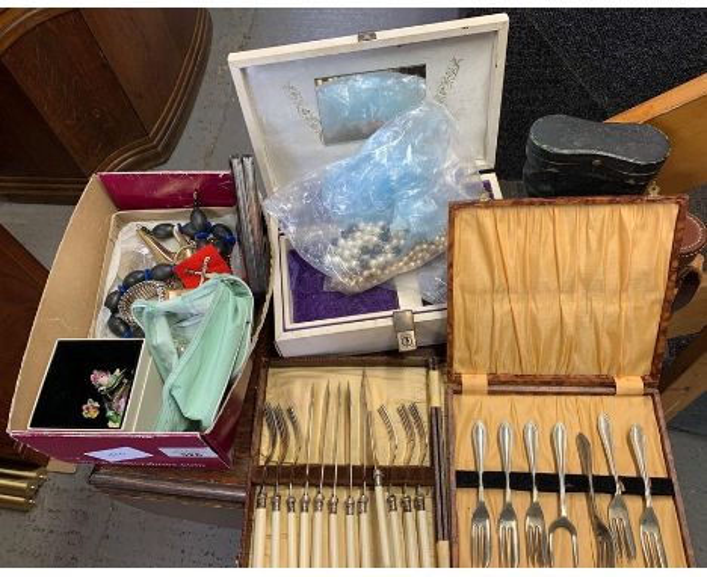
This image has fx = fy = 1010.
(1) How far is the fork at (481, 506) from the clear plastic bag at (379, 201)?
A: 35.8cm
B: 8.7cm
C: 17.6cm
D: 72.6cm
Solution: A
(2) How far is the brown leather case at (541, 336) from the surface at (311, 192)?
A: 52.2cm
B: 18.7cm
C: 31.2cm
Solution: C
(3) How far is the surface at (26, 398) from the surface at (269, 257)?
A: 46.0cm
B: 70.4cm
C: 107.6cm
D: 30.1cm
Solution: D
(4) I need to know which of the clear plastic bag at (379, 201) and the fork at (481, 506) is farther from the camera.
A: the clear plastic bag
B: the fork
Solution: A
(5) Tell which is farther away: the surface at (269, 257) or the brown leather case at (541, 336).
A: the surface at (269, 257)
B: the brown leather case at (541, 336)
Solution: A
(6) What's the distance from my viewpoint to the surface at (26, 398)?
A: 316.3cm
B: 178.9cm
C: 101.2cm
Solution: C
